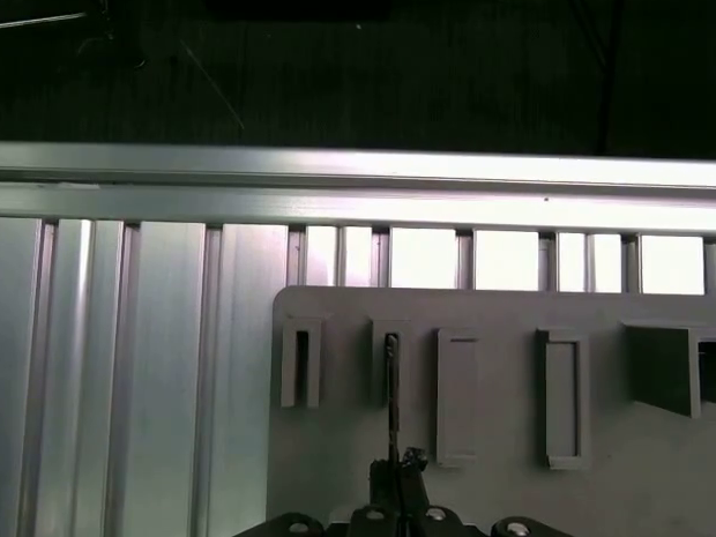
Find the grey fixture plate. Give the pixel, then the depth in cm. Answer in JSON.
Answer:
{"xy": [494, 500], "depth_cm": 20.2}

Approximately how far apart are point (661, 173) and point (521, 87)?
90.2 centimetres

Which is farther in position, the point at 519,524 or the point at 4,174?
the point at 4,174

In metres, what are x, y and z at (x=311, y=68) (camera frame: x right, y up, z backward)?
(-0.104, 0.443, -1.014)

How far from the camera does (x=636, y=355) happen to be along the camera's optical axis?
0.657ft

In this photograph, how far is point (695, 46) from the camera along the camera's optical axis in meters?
1.043

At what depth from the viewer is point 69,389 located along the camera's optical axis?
20.6cm

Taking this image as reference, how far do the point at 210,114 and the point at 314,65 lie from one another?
0.255 m

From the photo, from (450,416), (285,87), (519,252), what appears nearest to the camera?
(450,416)

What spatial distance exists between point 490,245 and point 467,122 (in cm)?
86.7

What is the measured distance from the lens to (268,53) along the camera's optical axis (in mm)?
1016

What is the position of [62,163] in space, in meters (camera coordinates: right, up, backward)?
(-0.139, 0.049, -0.212)

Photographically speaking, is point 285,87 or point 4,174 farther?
point 285,87

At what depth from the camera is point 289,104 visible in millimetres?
1004

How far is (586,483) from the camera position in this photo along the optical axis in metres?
0.202

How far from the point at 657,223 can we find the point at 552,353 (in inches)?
3.39

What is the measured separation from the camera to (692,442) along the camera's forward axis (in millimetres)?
205

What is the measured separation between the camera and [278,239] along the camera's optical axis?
21.3 centimetres
